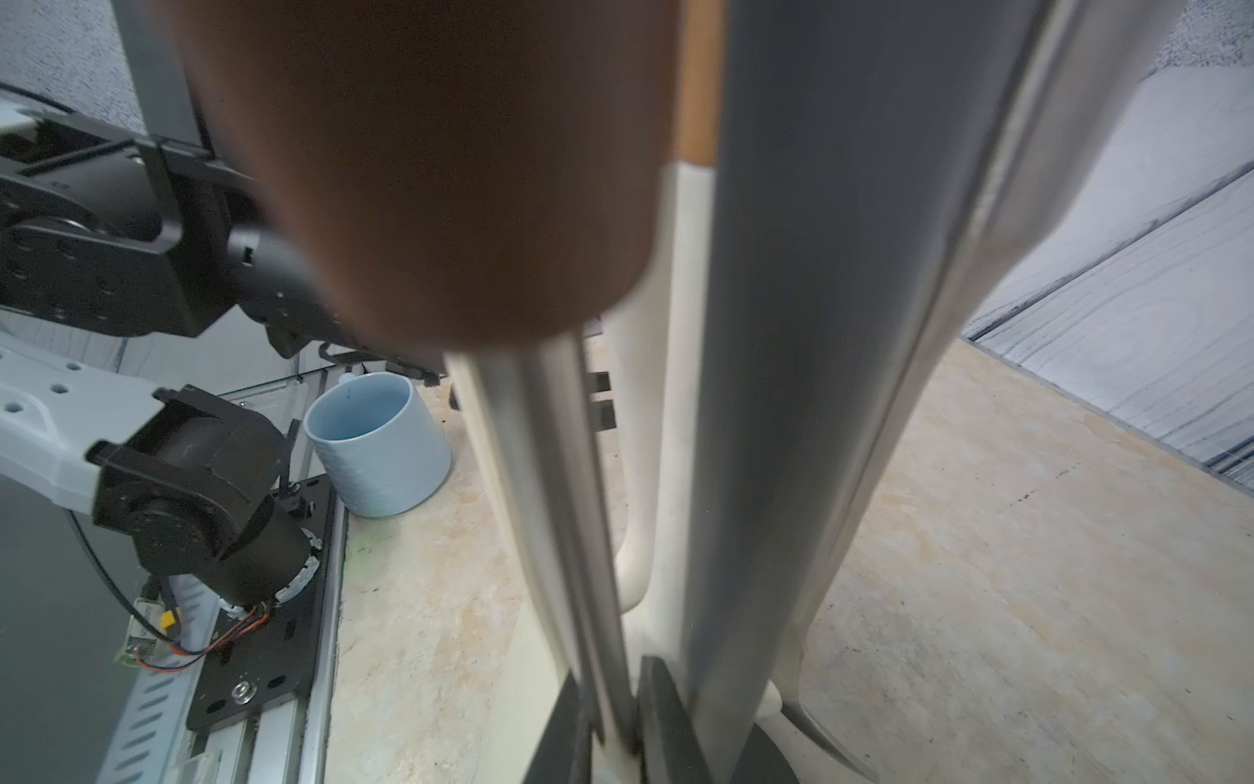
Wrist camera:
(1) how far away is the blue cup @ column 398, row 466 from the camera in this shot
Measure in centimetres. Digits only.
Solution: 37.1
(2) How much does the blue cup @ column 398, row 466 measure along its longest side (centimetres)? Digits only.
Solution: 12.5
